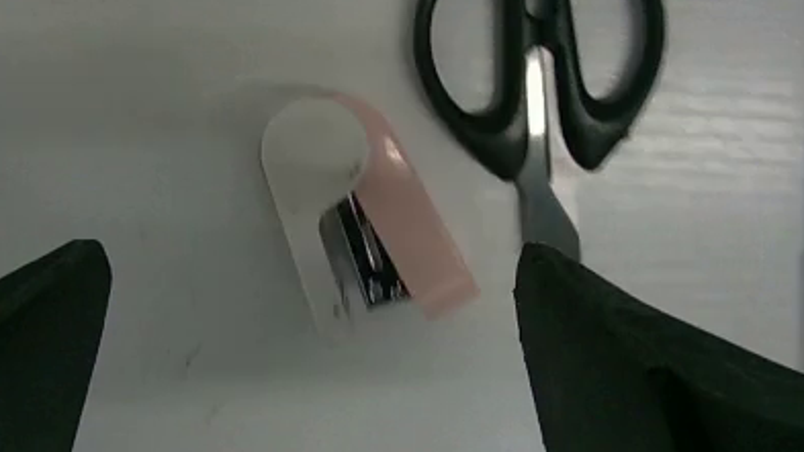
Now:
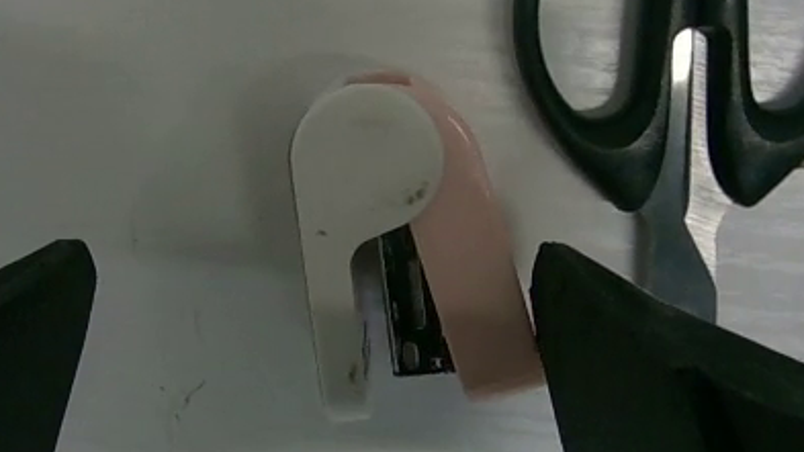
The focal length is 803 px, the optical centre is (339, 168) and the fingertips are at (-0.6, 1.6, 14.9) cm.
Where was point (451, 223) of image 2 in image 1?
[385, 192]
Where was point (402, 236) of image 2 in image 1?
[351, 203]
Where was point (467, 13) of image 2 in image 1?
[380, 45]
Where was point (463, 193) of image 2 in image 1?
[390, 169]
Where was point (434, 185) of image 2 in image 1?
[366, 164]
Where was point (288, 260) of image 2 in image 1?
[265, 230]
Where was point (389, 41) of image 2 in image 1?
[325, 70]
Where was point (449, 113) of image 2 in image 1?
[372, 115]
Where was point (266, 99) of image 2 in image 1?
[231, 113]
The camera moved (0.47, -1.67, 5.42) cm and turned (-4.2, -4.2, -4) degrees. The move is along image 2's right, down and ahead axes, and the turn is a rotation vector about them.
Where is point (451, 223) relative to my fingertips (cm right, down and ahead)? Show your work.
In image 1: (385, 192)
Lens distortion: small
With the camera's turn undone = (385, 192) rotated by (4.2, 4.2, 4) degrees = (445, 138)
Parallax in y = 138 - 223 = -85 px
Pixels from centre = 138 - 168 = -30 px
Depth = (focal length * move down - pixels from centre * move ahead) / parallax = (803 * (-1.67) - (-30) * 5.42) / (-85) = (-1341.01 - (-162.6)) / (-85) = -1178.41 / (-85) = 13.9 cm
Right of the camera = (x - centre x) * depth / focal length = (451 - 339) * 13.9 / 803 = 1.9 cm
Down from the camera = (y - centre y) * depth / focal length = (223 - 168) * 13.9 / 803 = 1.0 cm
From the fingertips = (right, down, depth) - fingertips = (1.9, 1.0, 13.9) - (-0.6, 1.6, 14.9) = (2.5, -0.6, -1.0) cm
Would the fingertips close on that exact spot? maybe
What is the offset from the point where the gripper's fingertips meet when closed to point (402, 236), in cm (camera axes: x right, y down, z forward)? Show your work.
In image 1: (351, 203)
Lens distortion: small
With the camera's turn undone = (351, 203) rotated by (4.2, 4.2, 4) degrees = (410, 147)
Parallax in y = 147 - 236 = -89 px
Pixels from centre = 147 - 168 = -21 px
Depth = (focal length * move down - pixels from centre * move ahead) / parallax = (803 * (-1.67) - (-21) * 5.42) / (-89) = (-1341.01 - (-113.82)) / (-89) = -1227.19 / (-89) = 13.8 cm
Right of the camera = (x - centre x) * depth / focal length = (402 - 339) * 13.8 / 803 = 1.1 cm
Down from the camera = (y - centre y) * depth / focal length = (236 - 168) * 13.8 / 803 = 1.2 cm
From the fingertips = (right, down, depth) - fingertips = (1.1, 1.2, 13.8) - (-0.6, 1.6, 14.9) = (1.7, -0.4, -1.1) cm
Would the fingertips close on that exact spot? maybe
